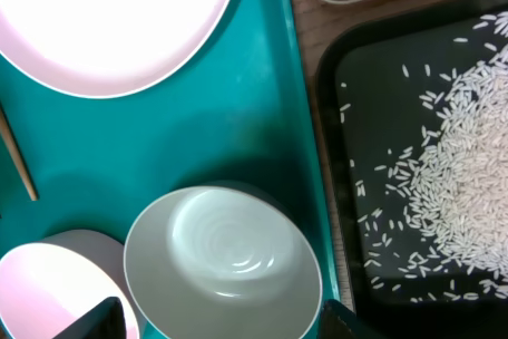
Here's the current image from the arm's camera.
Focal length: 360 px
the black tray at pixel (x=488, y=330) offset left or right of the gripper (centimeters; count right as positive) ... 17
TCP to the black tray along tool axis (centimeters) ... 10
Wrist image vertical direction from the tool axis for the black tray ... down
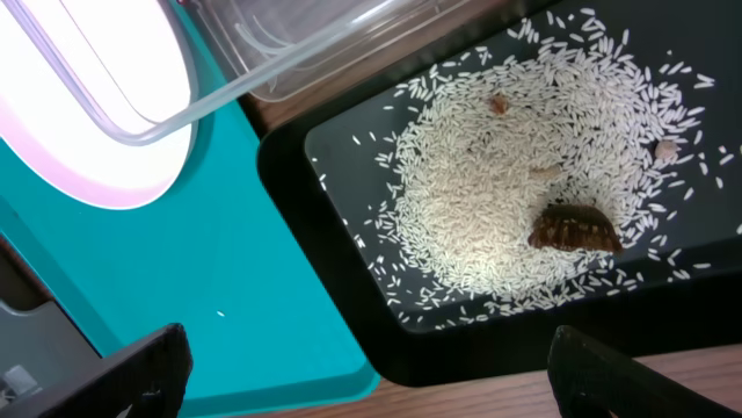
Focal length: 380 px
the black tray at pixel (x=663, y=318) offset left or right of the gripper (centimeters; use signs: + is right) ... 17
TCP to the black tray along tool axis (centimeters) ... 9
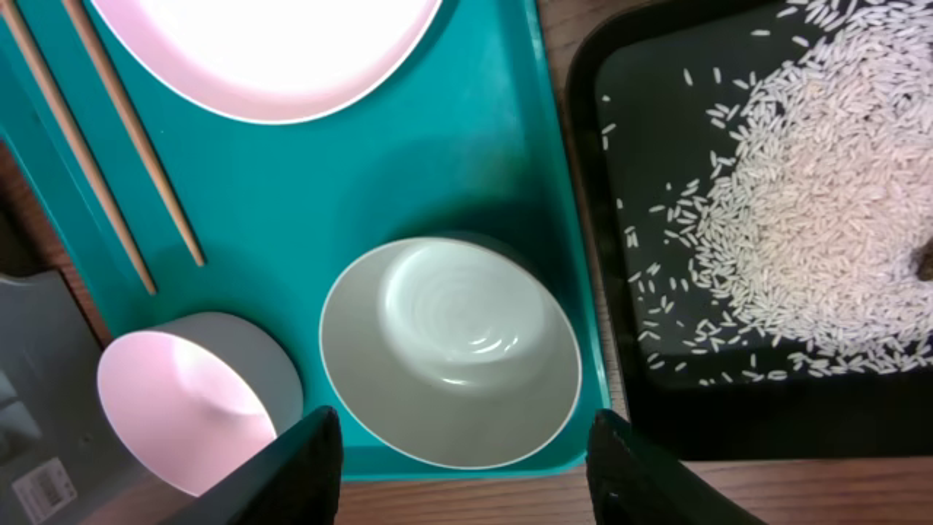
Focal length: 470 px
the black tray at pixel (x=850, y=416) offset left or right of the gripper (centimeters; use signs: + is right) ... 18
TCP to the black tray along tool axis (centimeters) ... 10
